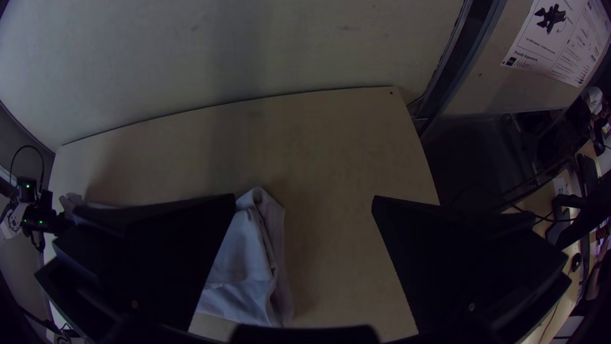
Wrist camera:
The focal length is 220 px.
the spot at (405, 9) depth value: 29.5 cm
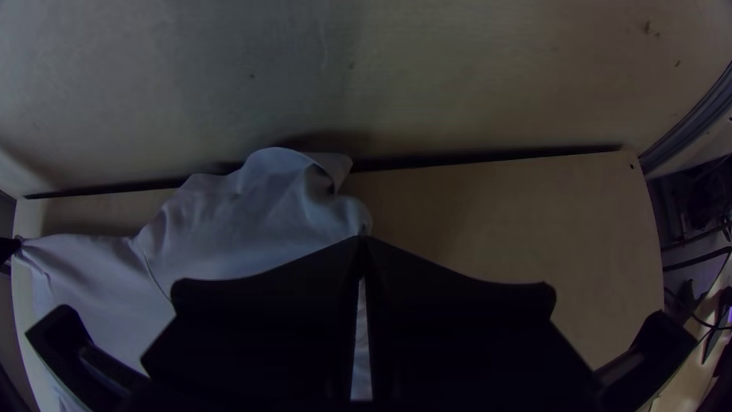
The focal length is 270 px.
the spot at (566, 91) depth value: 13.1 cm
